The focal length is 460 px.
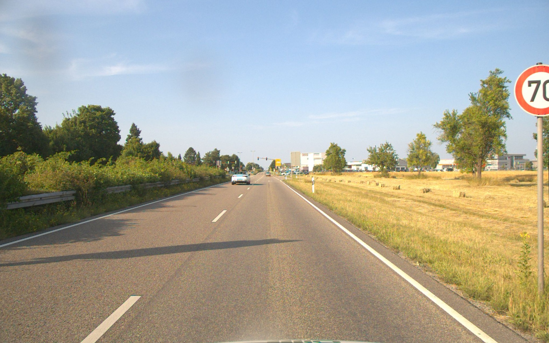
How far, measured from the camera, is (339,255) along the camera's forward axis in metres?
8.38

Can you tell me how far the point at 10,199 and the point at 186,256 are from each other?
18.7 ft

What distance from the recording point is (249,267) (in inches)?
288

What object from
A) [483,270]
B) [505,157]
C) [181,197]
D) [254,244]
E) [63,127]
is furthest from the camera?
[63,127]

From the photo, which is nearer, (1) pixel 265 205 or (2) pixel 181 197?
(1) pixel 265 205

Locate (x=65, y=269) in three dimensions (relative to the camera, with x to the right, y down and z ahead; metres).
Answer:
(-3.28, 1.47, 7.08)

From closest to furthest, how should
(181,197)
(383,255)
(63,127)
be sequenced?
(383,255) → (181,197) → (63,127)

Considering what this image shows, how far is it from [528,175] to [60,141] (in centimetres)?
6236

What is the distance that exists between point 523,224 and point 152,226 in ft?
41.4

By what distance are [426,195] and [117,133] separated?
53205 millimetres

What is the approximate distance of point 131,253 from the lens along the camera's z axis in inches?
333

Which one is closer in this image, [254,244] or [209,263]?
[209,263]

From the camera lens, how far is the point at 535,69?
5.54 m

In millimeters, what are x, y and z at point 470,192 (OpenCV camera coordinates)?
(14357, 1669, 34615)

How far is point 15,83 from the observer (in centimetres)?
4838

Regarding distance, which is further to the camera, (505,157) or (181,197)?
(505,157)

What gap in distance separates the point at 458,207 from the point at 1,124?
40707mm

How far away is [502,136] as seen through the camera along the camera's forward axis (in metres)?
39.7

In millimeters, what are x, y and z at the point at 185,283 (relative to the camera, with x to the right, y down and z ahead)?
(-1222, 1436, 6029)

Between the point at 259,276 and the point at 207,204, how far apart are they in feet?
43.9

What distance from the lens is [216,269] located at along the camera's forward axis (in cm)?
716

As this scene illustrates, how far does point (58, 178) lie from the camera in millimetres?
15206

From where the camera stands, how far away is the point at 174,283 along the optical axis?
6.25 meters
